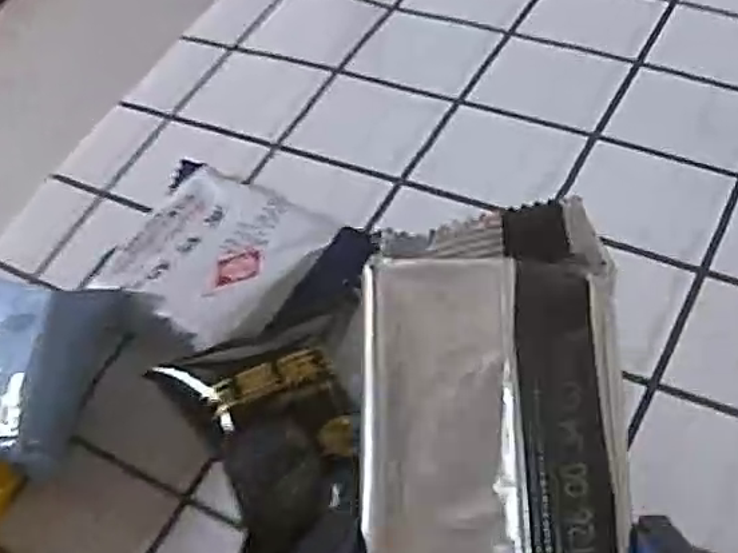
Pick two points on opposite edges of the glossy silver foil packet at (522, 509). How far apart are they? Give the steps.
Physical size ≈ 3.5 cm
Edge pixels: (364, 526), (626, 498)
Size in the image = √((626 − 364)² + (526 − 498)²) = 263 px
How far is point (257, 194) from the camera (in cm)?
28.4
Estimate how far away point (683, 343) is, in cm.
25.6
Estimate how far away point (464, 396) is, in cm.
14.0
